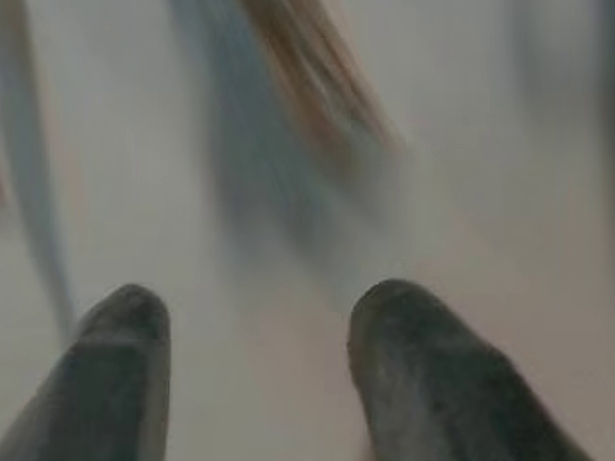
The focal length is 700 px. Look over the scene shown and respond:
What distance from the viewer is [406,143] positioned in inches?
4.15

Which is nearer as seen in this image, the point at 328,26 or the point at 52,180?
the point at 328,26

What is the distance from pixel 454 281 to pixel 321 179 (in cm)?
2.7

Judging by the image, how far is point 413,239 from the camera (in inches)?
4.41

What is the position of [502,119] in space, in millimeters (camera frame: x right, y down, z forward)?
(26, -15, 99)

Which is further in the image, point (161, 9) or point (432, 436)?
point (161, 9)

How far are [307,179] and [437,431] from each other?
0.055 metres

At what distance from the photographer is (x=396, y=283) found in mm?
107

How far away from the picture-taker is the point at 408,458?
0.079 metres

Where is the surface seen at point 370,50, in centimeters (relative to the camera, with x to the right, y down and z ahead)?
(0.9, -2.5, 10.2)

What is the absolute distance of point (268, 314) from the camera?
13.4 cm

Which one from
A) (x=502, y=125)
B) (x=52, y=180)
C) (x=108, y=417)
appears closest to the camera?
(x=108, y=417)

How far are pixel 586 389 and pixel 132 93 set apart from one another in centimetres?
9.2

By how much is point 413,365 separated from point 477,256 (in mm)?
32

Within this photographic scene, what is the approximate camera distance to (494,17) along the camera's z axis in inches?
3.70

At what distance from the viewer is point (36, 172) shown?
14.8 centimetres

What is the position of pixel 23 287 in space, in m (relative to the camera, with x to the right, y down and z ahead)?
(-0.073, 0.014, 0.169)

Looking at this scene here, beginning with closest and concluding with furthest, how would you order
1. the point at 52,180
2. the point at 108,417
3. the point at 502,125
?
the point at 108,417 < the point at 502,125 < the point at 52,180

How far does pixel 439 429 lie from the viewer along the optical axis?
7.1 cm

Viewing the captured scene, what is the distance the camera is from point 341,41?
103mm

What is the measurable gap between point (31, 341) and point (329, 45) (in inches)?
4.81

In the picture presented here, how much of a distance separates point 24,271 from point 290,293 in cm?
7.7

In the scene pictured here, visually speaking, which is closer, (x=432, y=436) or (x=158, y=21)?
(x=432, y=436)
